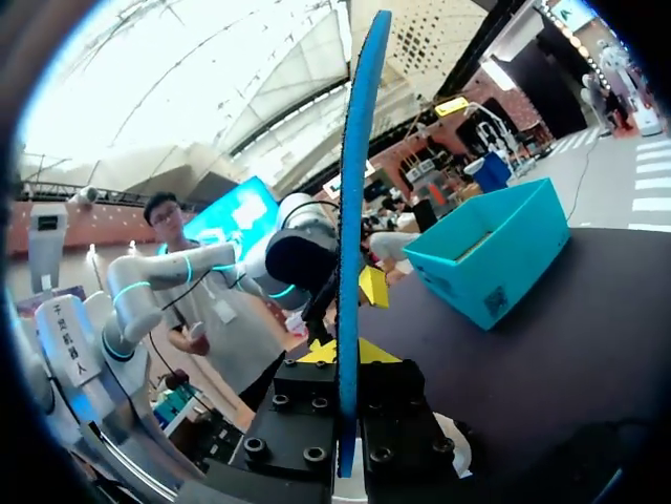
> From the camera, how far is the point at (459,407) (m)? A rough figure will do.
About 0.22 metres
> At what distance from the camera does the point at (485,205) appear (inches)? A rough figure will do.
About 22 inches
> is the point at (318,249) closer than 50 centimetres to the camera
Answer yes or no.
Yes
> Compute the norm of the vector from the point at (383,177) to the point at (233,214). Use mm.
About 5947 millimetres
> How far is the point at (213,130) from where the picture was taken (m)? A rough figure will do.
About 3.87 metres
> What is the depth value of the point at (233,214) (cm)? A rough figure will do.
About 142 centimetres
